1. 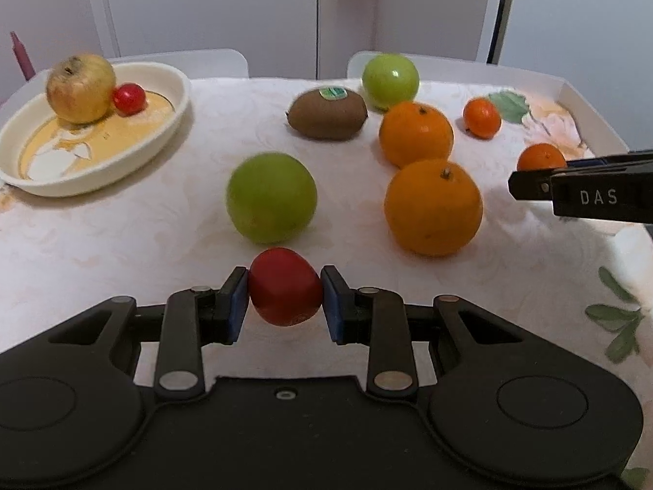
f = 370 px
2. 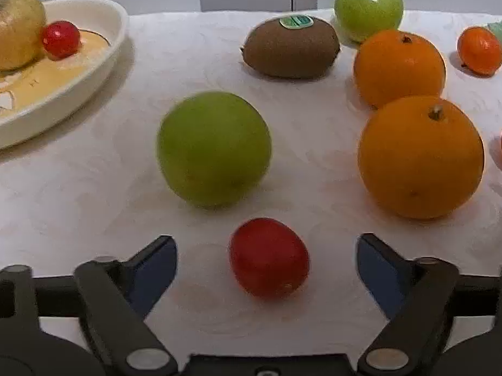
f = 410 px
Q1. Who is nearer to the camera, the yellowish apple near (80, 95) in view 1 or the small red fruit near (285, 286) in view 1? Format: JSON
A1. {"answer": "small red fruit"}

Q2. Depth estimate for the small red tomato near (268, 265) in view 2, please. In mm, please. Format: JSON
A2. {"answer_mm": 148}

